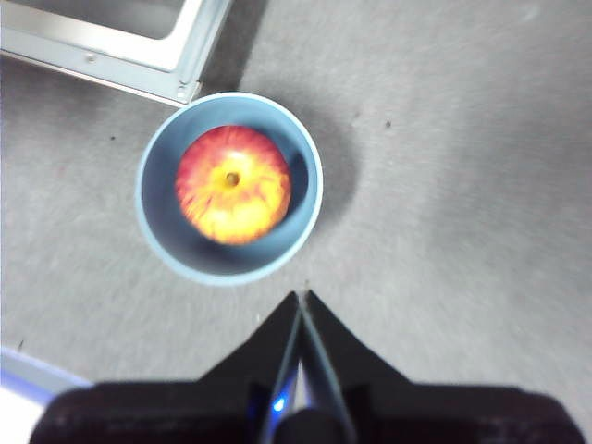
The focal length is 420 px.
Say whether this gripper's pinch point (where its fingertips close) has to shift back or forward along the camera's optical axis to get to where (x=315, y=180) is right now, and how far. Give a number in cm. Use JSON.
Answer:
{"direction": "forward", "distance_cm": 12.9}

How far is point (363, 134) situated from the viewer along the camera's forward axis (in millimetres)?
315

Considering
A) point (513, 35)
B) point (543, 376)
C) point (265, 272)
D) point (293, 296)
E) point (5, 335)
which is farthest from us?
point (5, 335)

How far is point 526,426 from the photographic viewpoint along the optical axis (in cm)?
5.3

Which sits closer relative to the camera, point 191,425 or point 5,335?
point 191,425

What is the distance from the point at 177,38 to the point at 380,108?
0.157m

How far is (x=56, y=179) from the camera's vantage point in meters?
0.345

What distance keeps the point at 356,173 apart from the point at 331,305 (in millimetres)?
100

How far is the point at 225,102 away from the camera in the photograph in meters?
0.279

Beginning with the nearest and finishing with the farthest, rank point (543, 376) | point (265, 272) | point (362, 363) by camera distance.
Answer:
point (362, 363)
point (265, 272)
point (543, 376)

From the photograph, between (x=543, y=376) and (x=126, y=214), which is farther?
(x=126, y=214)

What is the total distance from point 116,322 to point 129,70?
191mm

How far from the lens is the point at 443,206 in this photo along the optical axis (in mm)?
301

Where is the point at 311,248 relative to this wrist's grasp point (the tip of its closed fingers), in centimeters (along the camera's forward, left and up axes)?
(17.7, -0.6, 0.5)

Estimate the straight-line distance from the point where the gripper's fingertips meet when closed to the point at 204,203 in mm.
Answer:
143

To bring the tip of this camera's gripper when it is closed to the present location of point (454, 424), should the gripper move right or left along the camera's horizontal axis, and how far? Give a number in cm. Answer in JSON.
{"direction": "right", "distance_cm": 1.9}

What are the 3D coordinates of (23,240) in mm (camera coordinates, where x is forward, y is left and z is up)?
(343, 229, -16)

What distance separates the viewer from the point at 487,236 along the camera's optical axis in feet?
0.965

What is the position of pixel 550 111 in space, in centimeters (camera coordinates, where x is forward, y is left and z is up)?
(29.8, -17.6, 7.8)

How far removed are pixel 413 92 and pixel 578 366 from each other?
0.220m

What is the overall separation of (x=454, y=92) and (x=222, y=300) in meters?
0.232

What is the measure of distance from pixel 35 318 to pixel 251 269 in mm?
201

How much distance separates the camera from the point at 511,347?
283 millimetres

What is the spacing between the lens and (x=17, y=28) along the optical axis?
329 mm

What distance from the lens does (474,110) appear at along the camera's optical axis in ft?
1.002

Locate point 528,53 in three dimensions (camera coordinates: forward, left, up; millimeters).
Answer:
(305, -164, 122)

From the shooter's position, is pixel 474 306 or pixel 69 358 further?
pixel 69 358
